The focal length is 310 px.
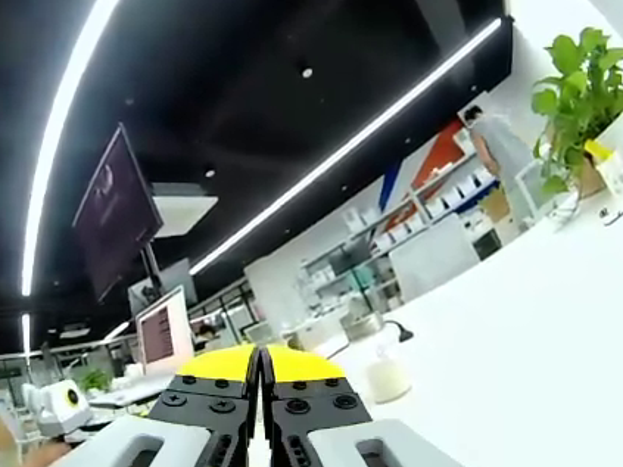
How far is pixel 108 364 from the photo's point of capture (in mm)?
4400

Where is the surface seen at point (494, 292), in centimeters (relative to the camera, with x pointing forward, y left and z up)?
(58.3, -39.9, -13.3)

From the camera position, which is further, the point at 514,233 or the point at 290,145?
the point at 290,145

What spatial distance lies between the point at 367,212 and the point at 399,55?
122.57 inches

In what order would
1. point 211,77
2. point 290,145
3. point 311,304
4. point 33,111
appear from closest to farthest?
point 33,111 → point 211,77 → point 290,145 → point 311,304

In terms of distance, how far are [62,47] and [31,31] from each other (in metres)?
0.290

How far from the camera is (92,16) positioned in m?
1.009

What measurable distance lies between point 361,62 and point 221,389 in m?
3.529

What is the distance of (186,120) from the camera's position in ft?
8.624

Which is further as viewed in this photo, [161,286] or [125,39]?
[125,39]

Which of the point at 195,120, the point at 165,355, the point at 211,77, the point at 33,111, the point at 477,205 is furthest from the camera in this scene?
the point at 477,205

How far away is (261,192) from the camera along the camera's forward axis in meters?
4.346

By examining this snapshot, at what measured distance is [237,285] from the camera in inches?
212.60

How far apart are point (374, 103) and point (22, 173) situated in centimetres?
418.2

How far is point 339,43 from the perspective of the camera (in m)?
2.631

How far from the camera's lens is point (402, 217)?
533.6 centimetres

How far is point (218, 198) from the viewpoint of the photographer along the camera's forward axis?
400.4 cm

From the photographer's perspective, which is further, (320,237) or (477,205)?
(320,237)

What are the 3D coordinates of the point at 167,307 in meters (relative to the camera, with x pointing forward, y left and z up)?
(0.846, 0.424, -0.231)

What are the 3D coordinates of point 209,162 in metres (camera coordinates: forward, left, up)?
(3.336, 1.147, 0.802)

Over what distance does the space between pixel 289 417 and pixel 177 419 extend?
0.091 ft

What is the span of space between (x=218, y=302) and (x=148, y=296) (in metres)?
3.484

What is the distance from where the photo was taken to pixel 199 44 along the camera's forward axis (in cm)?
198.9
